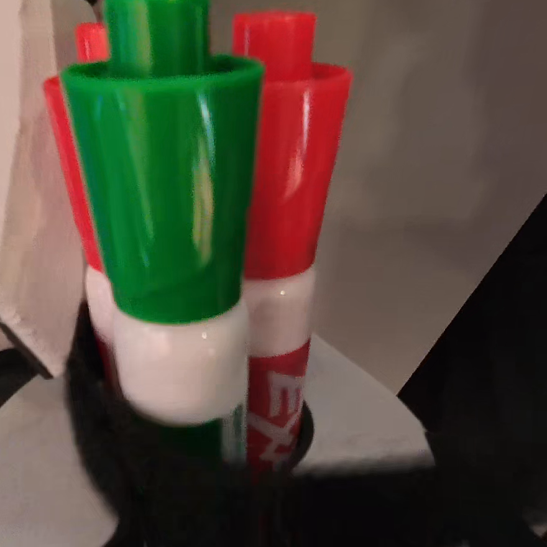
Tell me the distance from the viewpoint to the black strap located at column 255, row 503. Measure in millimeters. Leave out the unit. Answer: 64
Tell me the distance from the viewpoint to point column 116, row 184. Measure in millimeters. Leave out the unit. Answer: 49
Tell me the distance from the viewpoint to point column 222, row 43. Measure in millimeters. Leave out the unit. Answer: 224
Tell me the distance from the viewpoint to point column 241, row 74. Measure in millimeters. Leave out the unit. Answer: 48
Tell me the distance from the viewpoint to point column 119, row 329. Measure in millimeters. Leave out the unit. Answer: 58
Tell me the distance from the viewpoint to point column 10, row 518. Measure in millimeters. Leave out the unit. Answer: 64
